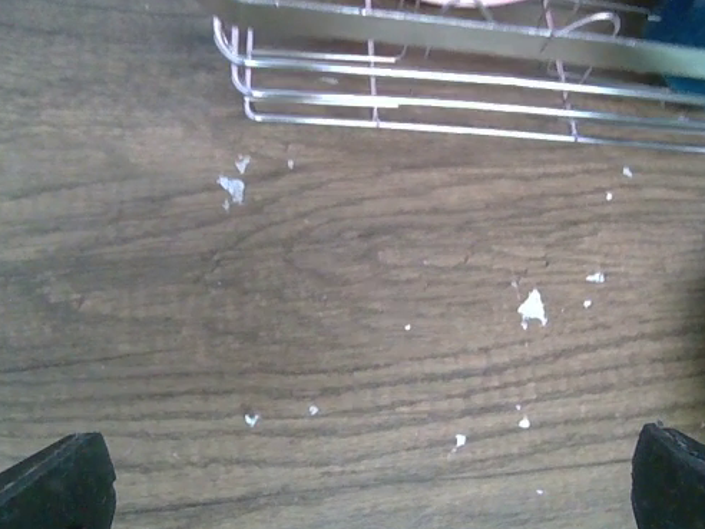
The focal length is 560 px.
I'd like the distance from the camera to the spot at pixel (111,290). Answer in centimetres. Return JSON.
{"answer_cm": 25.7}
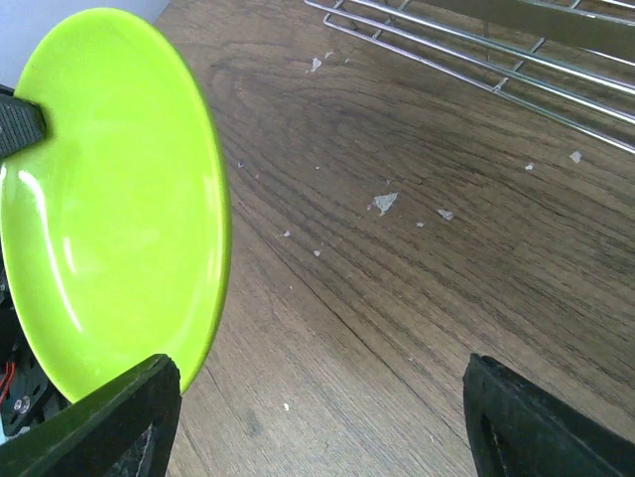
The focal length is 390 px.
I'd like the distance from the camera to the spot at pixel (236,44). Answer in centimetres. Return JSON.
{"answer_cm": 42.5}
